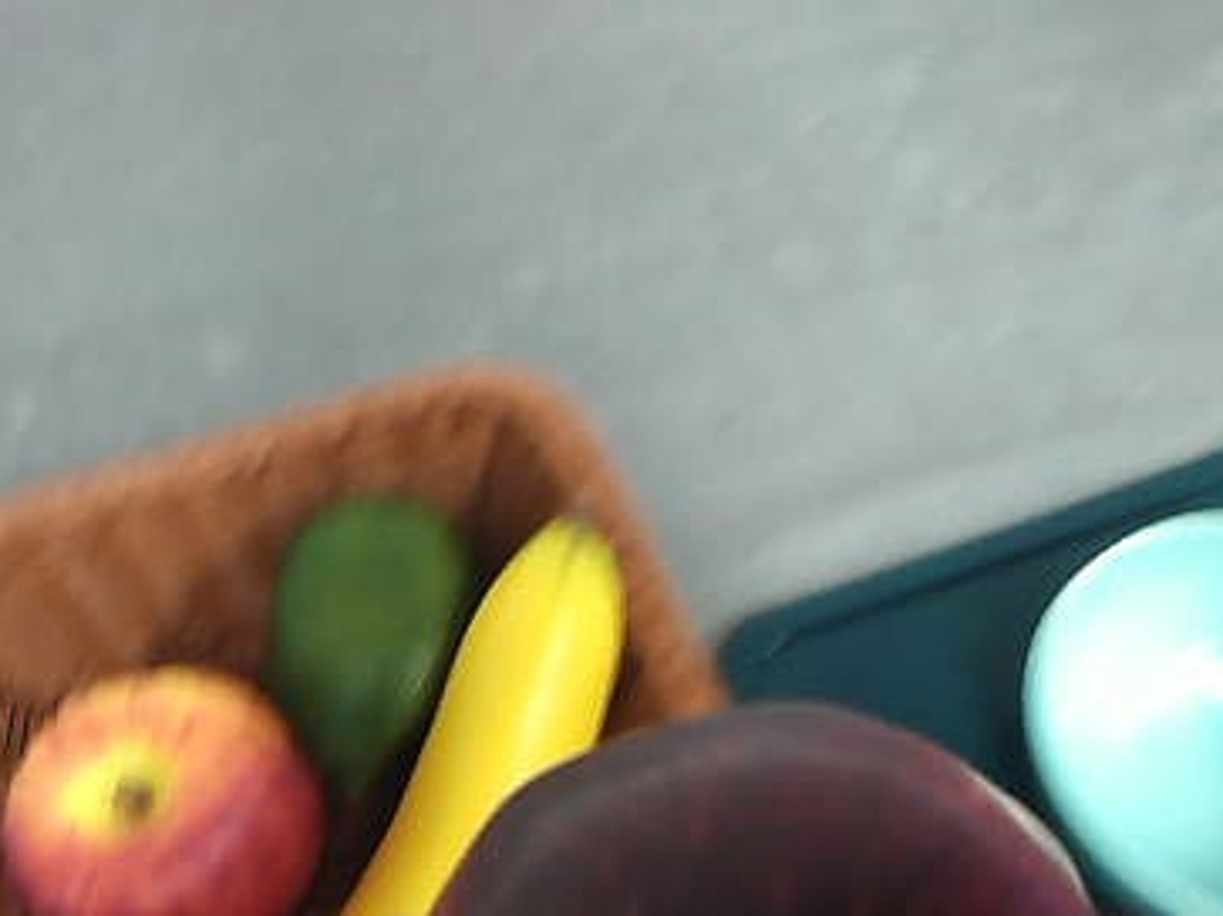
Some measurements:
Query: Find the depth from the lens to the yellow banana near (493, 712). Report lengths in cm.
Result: 37.6 cm
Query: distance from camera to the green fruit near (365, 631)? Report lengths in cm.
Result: 38.6 cm
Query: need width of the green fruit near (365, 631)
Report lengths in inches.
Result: 1.8 in
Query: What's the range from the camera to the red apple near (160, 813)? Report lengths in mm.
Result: 348 mm
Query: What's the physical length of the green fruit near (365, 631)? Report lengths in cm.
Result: 7.0 cm
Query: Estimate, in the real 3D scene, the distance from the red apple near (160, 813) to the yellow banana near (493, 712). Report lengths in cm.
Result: 7.8 cm
